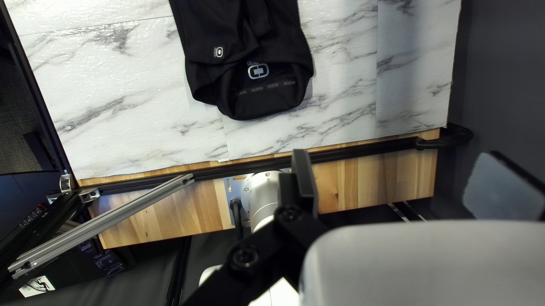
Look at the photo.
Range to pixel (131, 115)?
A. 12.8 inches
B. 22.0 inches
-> B. 22.0 inches
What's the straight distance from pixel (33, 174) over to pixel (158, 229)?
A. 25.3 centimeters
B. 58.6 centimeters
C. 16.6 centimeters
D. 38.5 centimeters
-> D. 38.5 centimeters
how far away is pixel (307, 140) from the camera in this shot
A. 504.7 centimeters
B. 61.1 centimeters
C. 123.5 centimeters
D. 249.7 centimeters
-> B. 61.1 centimeters
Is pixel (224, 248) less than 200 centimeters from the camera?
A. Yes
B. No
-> A. Yes
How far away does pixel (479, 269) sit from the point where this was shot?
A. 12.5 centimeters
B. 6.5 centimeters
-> B. 6.5 centimeters
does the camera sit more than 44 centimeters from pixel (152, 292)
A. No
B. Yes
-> B. Yes
